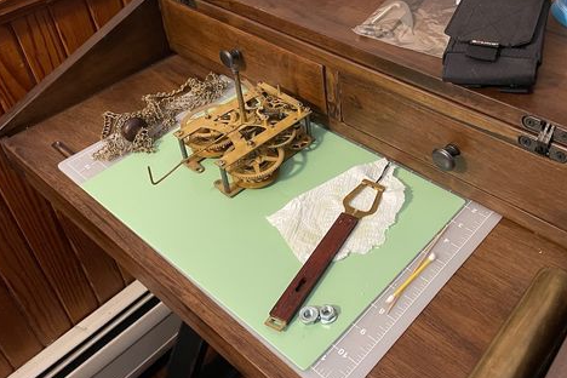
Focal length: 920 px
3D dist the green cutting mat at (255, 245) to the wooden handled tool at (322, 256)	8.4 cm
